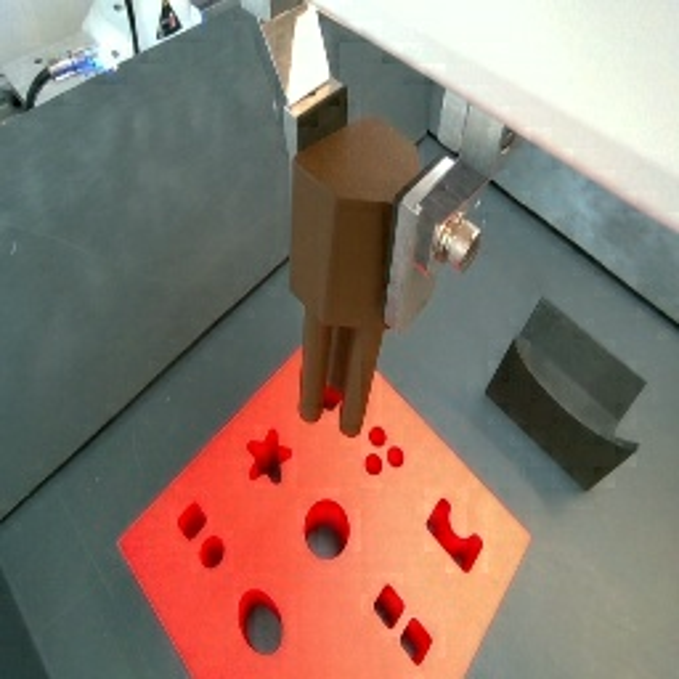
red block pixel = column 319, row 531
